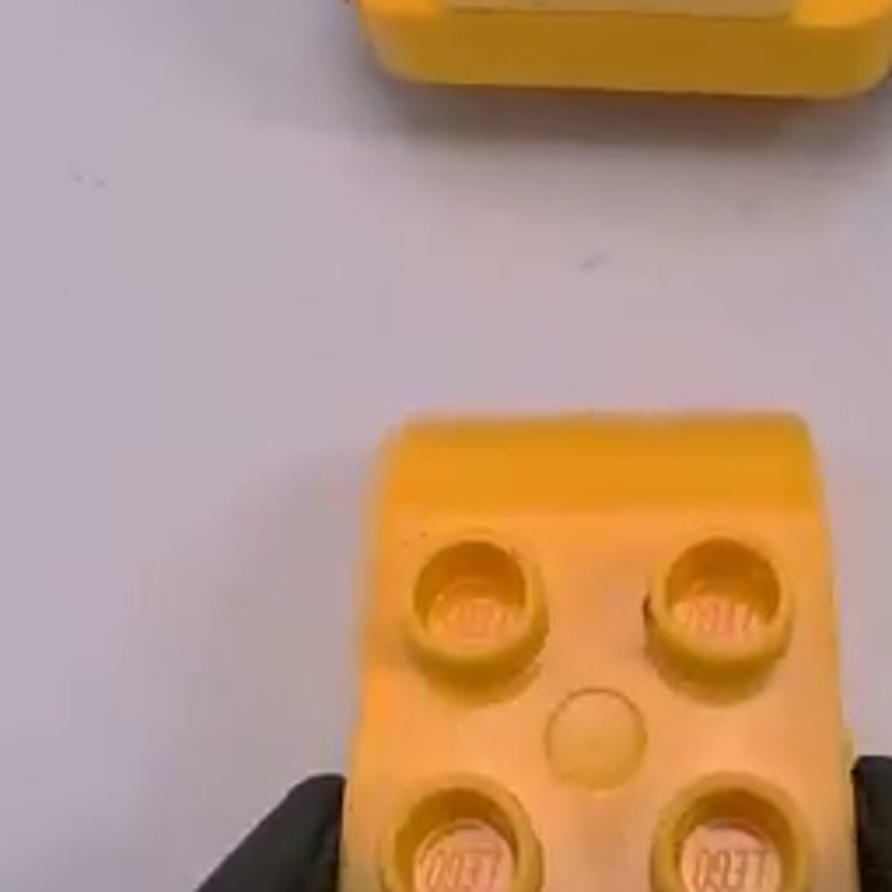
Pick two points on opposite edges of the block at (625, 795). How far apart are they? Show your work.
Actual size ~ 3.2 cm
Endpoints: (348, 795), (848, 795)
Apparent size = 848 - 348 = 500 px
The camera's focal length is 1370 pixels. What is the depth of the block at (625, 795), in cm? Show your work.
Depth = focal length * actual size / apparent size = 1370 * 3.2 / 500 = 8.8 cm
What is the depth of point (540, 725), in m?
0.088
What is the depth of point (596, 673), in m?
0.089
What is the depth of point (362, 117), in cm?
14.7
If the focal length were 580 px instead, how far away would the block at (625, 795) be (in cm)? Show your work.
Depth = focal length * actual size / apparent size = 580 * 3.2 / 500 = 3.7 cm
